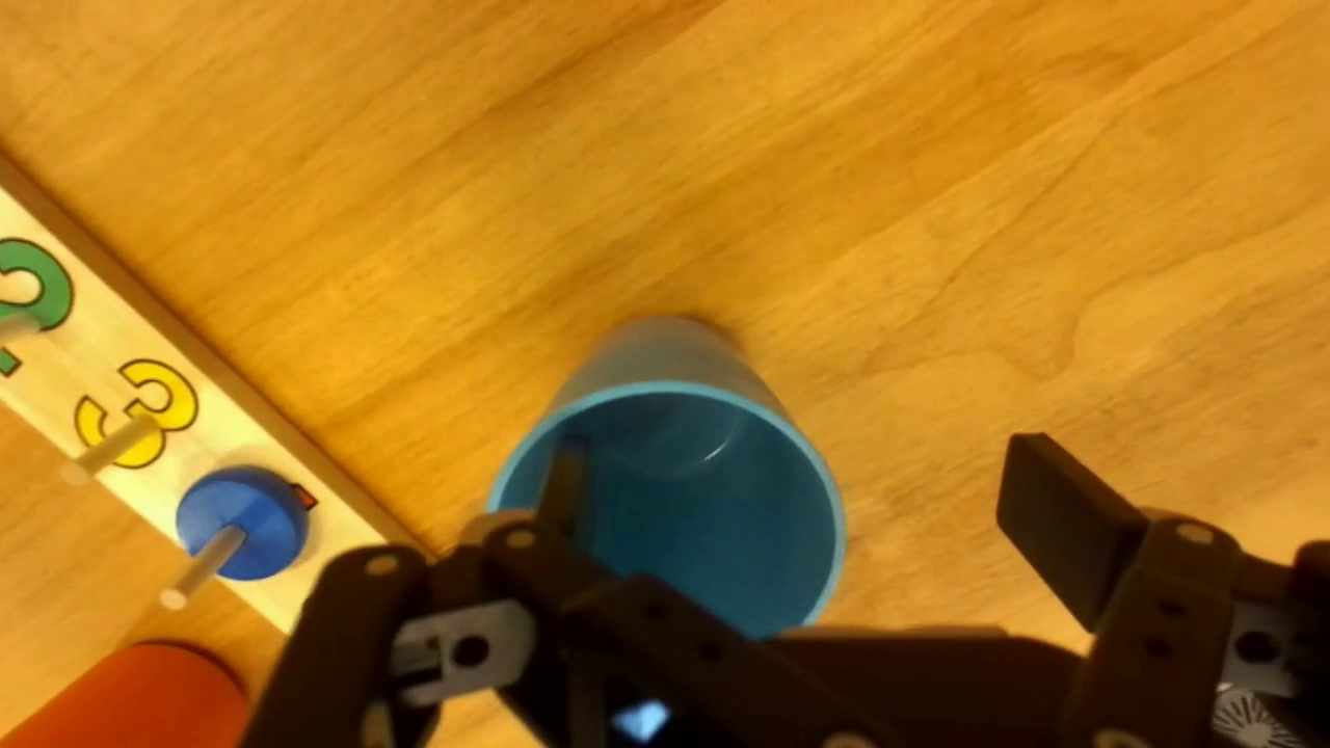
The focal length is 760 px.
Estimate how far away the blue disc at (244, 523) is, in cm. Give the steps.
True size ~ 3.8 cm
Endpoints: (187, 490), (299, 554)
Size in the image = sqrt((299 - 187)**2 + (554 - 490)**2) = 129 px
Distance from the camera = focal length * true size / size in the image = 760 * 3.8 / 129 = 22.4 cm
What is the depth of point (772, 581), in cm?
18.7
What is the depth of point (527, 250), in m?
0.223
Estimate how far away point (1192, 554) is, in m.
0.111
